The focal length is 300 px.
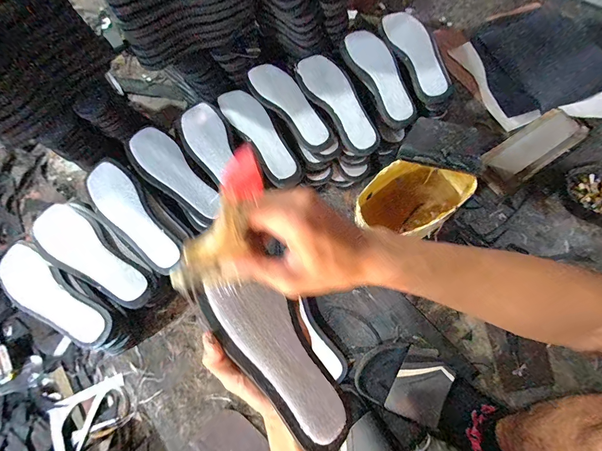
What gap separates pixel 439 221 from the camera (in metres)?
0.495

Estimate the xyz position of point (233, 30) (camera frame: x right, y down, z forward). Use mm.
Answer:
(-134, -388, 604)

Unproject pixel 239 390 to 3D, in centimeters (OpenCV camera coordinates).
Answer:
(-5.8, 15.7, 28.8)

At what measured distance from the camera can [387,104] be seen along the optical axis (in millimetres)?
578

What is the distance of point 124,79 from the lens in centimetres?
81.4

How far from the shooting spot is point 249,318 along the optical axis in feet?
0.963

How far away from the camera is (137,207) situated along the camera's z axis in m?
0.530

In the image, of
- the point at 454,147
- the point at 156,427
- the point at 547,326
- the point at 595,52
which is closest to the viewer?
the point at 547,326

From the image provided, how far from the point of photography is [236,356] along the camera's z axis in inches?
11.14

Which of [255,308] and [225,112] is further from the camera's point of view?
[225,112]

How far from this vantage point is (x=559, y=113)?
23.64 inches

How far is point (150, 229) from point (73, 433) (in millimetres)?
453

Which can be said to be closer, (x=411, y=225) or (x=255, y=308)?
(x=255, y=308)

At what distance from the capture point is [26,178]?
735mm

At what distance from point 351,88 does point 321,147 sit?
131 millimetres

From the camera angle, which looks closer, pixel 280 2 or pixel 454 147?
pixel 454 147

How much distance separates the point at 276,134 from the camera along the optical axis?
22.24 inches

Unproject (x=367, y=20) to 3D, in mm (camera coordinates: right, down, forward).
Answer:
(180, -558, 825)

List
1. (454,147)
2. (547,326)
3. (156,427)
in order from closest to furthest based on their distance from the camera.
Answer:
(547,326) → (454,147) → (156,427)

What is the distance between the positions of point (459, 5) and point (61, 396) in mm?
1305

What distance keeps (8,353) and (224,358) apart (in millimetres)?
629

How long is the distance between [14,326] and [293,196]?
2.531 ft

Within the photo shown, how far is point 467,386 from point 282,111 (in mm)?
595
